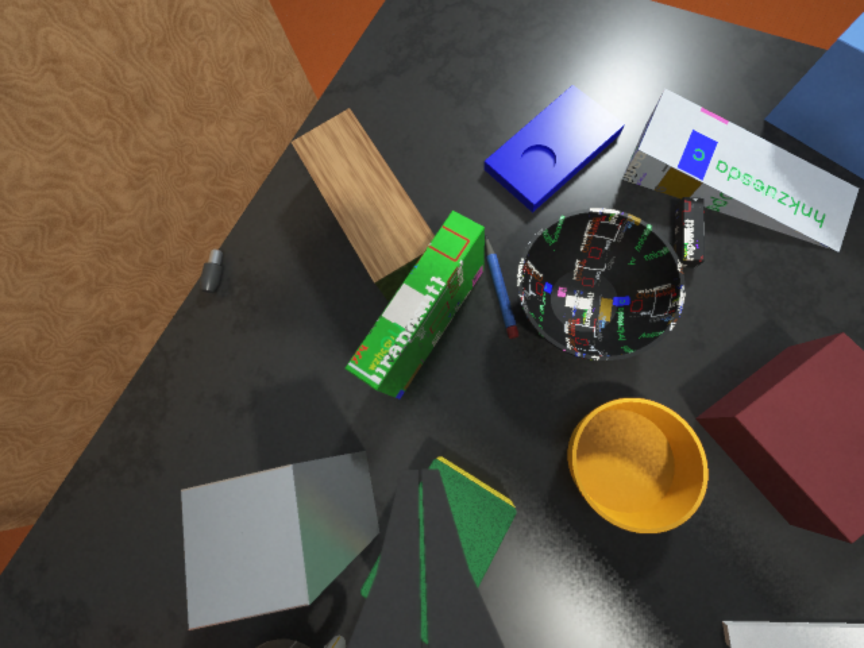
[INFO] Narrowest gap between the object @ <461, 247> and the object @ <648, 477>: 0.114m
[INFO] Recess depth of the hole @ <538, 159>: 0.004m
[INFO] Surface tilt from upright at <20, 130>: 0°
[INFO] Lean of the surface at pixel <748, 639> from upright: 90°
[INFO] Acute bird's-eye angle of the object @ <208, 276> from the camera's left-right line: 84°
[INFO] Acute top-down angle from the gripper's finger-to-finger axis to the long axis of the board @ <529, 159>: 40°
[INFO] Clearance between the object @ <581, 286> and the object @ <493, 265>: 0.019m
